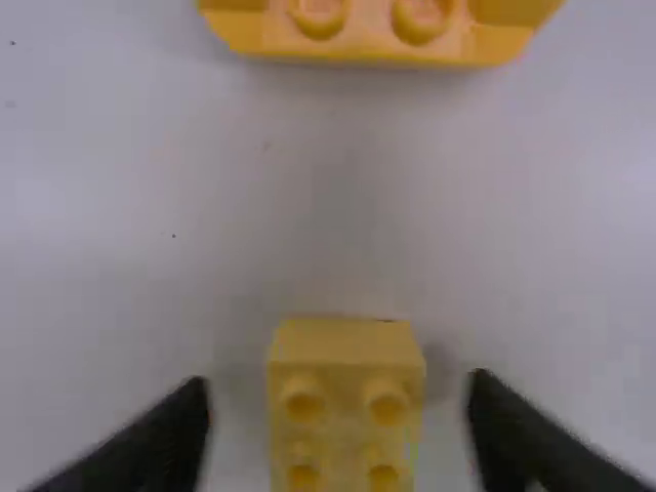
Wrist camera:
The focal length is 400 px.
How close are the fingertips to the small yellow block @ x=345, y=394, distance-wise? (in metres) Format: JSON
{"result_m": 0.017}
